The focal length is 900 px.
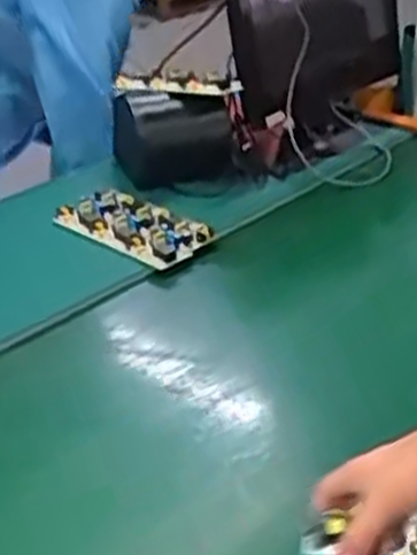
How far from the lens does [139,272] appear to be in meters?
1.330

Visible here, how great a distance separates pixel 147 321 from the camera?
1.250 meters

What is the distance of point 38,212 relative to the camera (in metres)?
1.495

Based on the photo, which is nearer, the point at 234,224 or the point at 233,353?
the point at 233,353

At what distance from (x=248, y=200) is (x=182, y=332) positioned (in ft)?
1.215

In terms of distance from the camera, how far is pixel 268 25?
4.860ft

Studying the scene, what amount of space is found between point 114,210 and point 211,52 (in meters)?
0.298

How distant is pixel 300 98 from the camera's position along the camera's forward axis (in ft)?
5.198

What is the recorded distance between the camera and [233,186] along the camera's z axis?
157.0 cm

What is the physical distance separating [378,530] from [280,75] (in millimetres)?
1051

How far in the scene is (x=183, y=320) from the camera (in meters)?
1.259

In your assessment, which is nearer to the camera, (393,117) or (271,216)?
(271,216)

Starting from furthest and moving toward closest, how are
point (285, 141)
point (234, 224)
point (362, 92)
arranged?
1. point (362, 92)
2. point (285, 141)
3. point (234, 224)

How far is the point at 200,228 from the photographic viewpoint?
1.377 m

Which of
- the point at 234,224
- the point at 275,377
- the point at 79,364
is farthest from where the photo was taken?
the point at 234,224

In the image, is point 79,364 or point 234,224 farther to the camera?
point 234,224

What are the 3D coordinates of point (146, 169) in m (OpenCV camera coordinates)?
(-0.103, -0.180, 1.561)

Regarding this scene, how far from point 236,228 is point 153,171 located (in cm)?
20.1

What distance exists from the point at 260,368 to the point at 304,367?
0.096 m

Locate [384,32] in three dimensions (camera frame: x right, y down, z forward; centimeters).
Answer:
(34.7, -47.8, 182.6)

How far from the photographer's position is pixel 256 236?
145.2cm

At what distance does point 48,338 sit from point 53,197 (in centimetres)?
41.6

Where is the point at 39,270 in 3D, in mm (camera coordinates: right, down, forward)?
(-243, -8, 1331)
